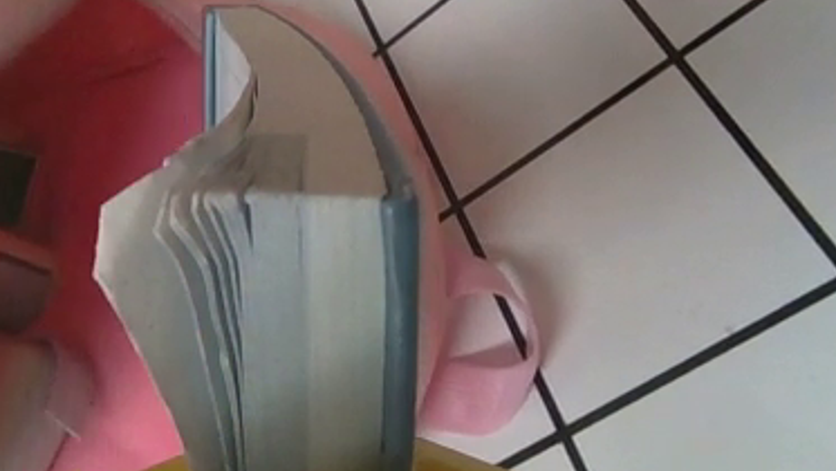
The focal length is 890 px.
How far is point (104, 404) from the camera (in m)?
0.304
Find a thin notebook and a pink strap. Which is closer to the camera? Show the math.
Thin notebook: pixel (258, 263), depth: about 6.0 cm
Pink strap: pixel (478, 391), depth: about 31.8 cm
Comparison: 6.0 < 31.8
Closer to the camera: thin notebook
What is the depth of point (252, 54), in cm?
9.1
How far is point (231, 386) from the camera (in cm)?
6.2
